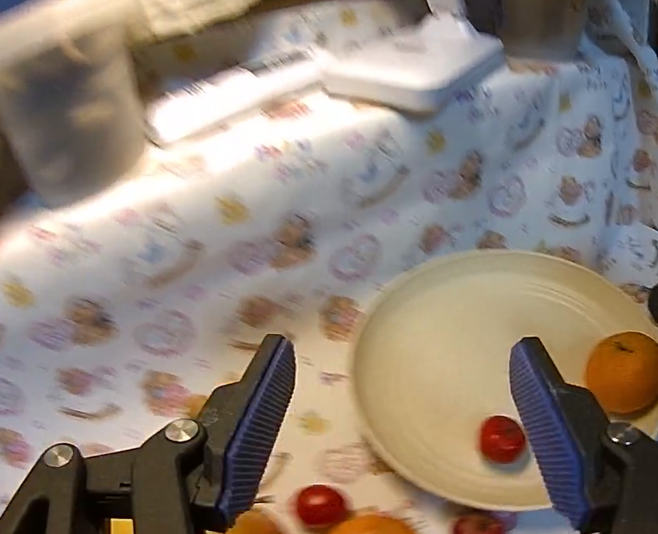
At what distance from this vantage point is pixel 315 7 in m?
0.30

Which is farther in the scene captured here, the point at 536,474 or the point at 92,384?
the point at 92,384

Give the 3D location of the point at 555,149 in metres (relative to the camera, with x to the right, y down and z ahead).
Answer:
(0.180, -0.093, 0.316)

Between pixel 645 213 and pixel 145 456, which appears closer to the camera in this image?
pixel 145 456

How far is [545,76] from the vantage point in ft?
0.92

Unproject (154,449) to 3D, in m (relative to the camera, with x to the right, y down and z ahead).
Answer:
(-0.033, 0.034, 0.074)

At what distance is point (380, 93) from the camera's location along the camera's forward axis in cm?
24.4

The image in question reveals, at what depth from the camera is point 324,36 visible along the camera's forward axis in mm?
312

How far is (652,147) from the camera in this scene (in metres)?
0.34

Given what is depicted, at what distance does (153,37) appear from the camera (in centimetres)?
23.0

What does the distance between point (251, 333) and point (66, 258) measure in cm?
12.7

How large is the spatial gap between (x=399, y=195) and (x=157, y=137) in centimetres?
15.5

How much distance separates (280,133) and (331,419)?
169mm

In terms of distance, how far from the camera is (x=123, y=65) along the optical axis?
20.5 cm

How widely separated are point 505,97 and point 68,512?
1.029ft

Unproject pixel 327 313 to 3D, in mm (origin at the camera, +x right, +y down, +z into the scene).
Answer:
(-1, 32, 304)

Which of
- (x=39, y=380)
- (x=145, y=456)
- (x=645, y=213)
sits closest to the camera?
(x=145, y=456)

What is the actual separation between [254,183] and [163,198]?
0.162ft

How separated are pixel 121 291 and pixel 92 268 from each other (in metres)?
0.02

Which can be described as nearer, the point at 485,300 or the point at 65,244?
the point at 65,244

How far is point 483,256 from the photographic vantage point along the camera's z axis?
312 mm

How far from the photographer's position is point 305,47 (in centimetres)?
30.7

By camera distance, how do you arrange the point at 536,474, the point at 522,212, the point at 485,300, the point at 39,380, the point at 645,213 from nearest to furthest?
the point at 536,474 < the point at 39,380 < the point at 485,300 < the point at 522,212 < the point at 645,213
